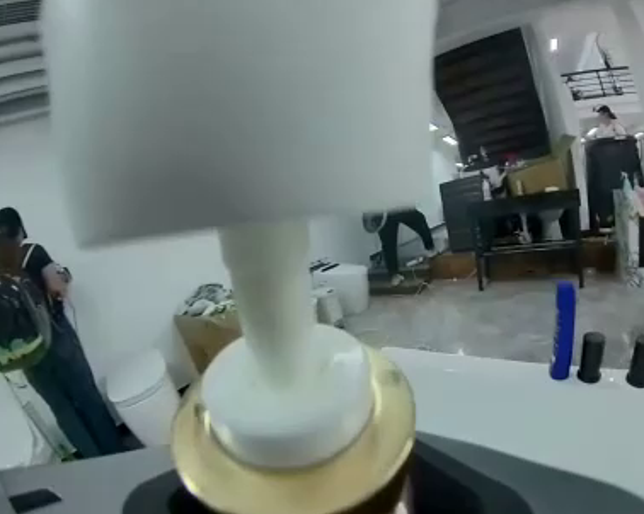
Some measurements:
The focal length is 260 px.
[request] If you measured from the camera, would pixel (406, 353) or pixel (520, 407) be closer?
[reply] In the depth comparison of pixel (406, 353) and pixel (520, 407), the closer one is pixel (520, 407).
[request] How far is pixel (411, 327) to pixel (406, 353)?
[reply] Pixel (411, 327) and pixel (406, 353) sit about 1.44 meters from each other.
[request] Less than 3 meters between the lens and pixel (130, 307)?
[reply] yes
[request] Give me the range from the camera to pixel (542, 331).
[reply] Pixel (542, 331) lies at roughly 1.30 meters from the camera.
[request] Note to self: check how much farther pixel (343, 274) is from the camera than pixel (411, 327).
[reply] With pixel (411, 327) set to zero depth, pixel (343, 274) sits at 0.64 meters.
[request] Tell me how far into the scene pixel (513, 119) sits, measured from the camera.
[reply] Pixel (513, 119) sits 3.09 meters from the camera.
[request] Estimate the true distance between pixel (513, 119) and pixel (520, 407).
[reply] The distance from pixel (513, 119) to pixel (520, 407) is 4.35 meters.
